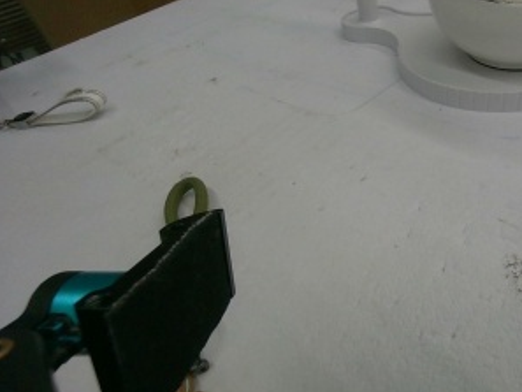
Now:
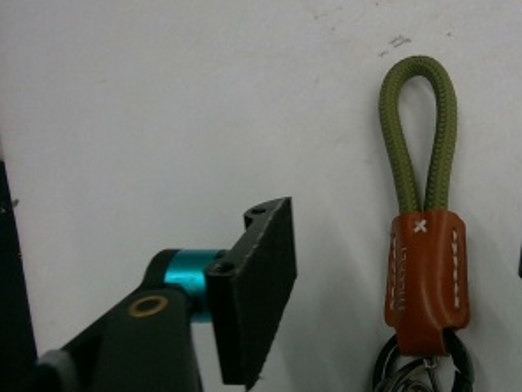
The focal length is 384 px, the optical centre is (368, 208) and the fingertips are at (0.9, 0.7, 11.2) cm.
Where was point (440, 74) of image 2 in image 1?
[197, 183]
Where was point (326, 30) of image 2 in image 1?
[140, 181]
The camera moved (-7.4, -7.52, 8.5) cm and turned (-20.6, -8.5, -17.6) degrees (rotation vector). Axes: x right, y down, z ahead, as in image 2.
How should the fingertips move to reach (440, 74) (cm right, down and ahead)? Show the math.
Same point in image 1: (197, 183)
Lens distortion: small
Without the rotation = (197, 183) rotated by (20.6, 8.5, 17.6) degrees = (284, -6)
Parallax in x = 284 - 440 = -156 px
Pixels from centre = 284 - 368 = -84 px
Depth = (focal length * move right - pixels from centre * move ahead) / parallax = (384 * (-7.4) - (-84) * 8.5) / (-156) = (-2841.6 - (-714)) / (-156) = -2127.6 / (-156) = 13.6 cm
Right of the camera = (x - centre x) * depth / focal length = (440 - 368) * 13.6 / 384 = 2.5 cm
Down from the camera = (y - centre y) * depth / focal length = (74 - 208) * 13.6 / 384 = -4.7 cm
From the fingertips = (right, down, depth) - fingertips = (2.5, -4.7, 13.6) - (0.9, 0.7, 11.2) = (1.6, -5.4, 2.4) cm
Between the fingers? no
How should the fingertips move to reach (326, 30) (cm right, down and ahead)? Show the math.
Same point in image 1: (140, 181)
Lens distortion: small
Without the rotation = (140, 181) rotated by (20.6, 8.5, 17.6) degrees = (229, -24)
Parallax in x = 229 - 326 = -97 px
Pixels from centre = 229 - 368 = -139 px
Depth = (focal length * move right - pixels from centre * move ahead) / parallax = (384 * (-7.4) - (-139) * 8.5) / (-97) = (-2841.6 - (-1181.5)) / (-97) = -1660.1 / (-97) = 17.1 cm
Right of the camera = (x - centre x) * depth / focal length = (326 - 368) * 17.1 / 384 = -1.9 cm
Down from the camera = (y - centre y) * depth / focal length = (30 - 208) * 17.1 / 384 = -7.9 cm
From the fingertips = (right, down, depth) - fingertips = (-1.9, -7.9, 17.1) - (0.9, 0.7, 11.2) = (-2.8, -8.6, 5.9) cm
Between the fingers? no
